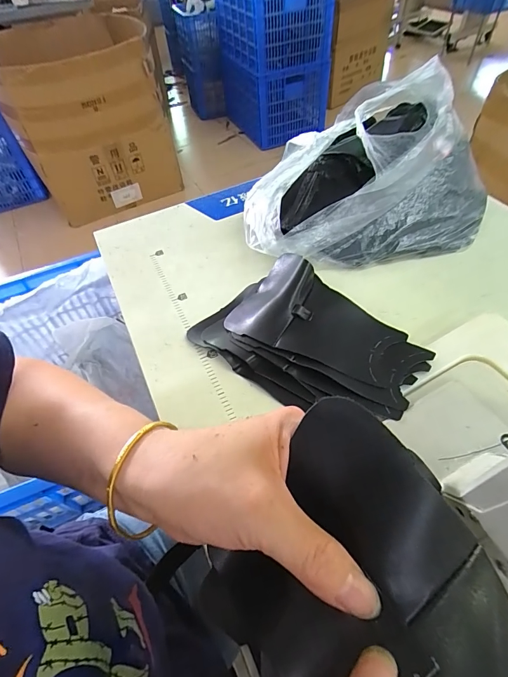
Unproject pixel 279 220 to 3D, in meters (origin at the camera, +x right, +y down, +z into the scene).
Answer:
(0.031, -0.147, 0.451)

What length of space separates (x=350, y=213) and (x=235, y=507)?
0.385 metres

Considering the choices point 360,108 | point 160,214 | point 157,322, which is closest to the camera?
point 157,322

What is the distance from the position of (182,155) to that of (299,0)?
1.096 m

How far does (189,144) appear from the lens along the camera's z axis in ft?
8.118

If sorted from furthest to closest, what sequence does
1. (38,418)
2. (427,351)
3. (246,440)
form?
(427,351), (38,418), (246,440)

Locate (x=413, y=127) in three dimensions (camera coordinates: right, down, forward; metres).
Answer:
(0.199, -0.264, 0.452)

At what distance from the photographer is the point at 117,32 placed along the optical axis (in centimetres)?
200.5

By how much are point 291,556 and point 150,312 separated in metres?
0.350

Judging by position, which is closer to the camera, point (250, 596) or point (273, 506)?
point (273, 506)

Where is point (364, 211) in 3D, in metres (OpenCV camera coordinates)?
(0.134, -0.154, 0.439)

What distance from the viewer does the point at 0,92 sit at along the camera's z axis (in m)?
1.479

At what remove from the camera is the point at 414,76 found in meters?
0.461

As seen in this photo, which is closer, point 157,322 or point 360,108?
point 157,322

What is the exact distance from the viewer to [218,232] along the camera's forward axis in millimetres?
532

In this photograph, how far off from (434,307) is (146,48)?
1.854 meters

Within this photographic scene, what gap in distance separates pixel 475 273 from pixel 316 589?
1.383 feet

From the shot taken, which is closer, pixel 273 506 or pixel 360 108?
pixel 273 506

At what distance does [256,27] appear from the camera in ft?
6.615

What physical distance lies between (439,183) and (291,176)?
18.5cm

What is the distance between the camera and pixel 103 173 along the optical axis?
68.70 inches

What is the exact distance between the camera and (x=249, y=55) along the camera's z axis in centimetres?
214.3

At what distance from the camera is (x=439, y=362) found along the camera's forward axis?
340 millimetres
